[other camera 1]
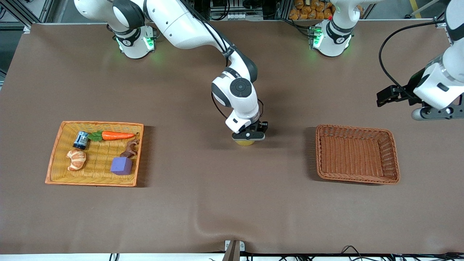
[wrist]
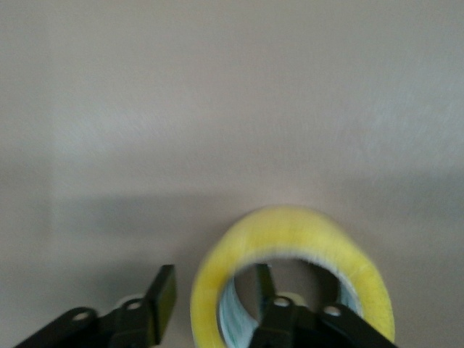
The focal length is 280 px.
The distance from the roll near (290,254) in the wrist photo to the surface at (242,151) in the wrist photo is 3.3 inches.
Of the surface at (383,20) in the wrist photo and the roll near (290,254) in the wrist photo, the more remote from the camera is the surface at (383,20) in the wrist photo.
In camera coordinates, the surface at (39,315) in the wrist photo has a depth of 9.1 inches.
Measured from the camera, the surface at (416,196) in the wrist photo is 7.4 inches away.
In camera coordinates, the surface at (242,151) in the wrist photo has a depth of 8.0 inches.
